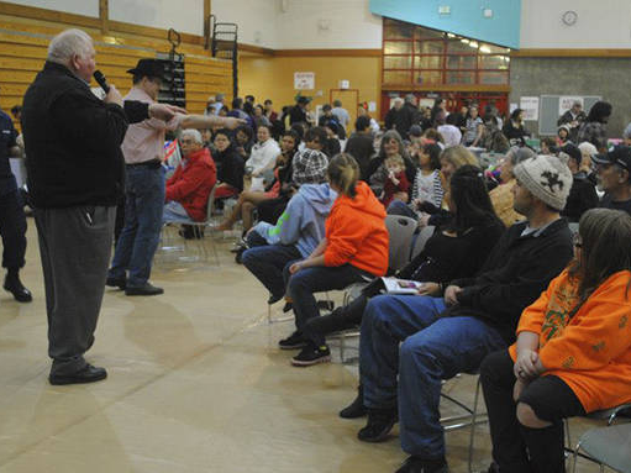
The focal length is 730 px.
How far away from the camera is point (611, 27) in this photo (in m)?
19.5

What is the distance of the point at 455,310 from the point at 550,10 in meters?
18.9

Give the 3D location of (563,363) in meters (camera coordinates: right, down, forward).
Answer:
(0.86, 0.44, 2.51)

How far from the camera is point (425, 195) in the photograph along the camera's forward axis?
6376 mm

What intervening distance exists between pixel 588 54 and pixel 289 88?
8.92 metres

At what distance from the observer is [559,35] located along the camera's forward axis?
19.9 m

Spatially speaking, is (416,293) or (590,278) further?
(416,293)

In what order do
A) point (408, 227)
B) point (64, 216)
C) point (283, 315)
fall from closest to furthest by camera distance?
point (64, 216) < point (408, 227) < point (283, 315)

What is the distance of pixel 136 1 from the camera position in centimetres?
1671

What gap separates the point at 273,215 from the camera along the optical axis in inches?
292

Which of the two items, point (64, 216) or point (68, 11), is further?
point (68, 11)

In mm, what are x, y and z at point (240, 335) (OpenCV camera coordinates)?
(-519, 680, 5013)

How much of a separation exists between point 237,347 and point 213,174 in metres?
2.73

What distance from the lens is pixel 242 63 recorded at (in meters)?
23.4

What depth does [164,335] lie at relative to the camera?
4.98 metres

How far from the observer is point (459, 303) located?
10.5 ft

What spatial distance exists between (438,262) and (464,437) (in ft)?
2.76

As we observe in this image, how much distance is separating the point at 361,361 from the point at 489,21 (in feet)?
61.9

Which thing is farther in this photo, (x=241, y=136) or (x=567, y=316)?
(x=241, y=136)

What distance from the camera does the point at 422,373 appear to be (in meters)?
2.92

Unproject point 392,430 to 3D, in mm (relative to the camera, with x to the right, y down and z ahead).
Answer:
(369, 934, 3503)

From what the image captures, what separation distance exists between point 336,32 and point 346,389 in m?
19.7

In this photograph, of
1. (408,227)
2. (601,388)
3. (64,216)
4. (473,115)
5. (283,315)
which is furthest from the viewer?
(473,115)
